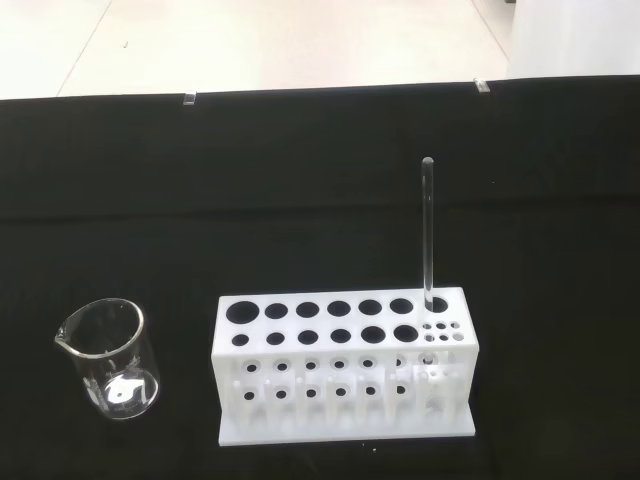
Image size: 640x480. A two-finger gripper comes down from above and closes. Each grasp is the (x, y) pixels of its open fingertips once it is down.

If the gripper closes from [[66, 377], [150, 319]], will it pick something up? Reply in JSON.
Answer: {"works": true}

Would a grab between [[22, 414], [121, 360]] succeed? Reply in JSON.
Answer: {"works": false, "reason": "slips"}

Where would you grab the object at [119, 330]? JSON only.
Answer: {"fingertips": [[56, 370], [157, 328]]}

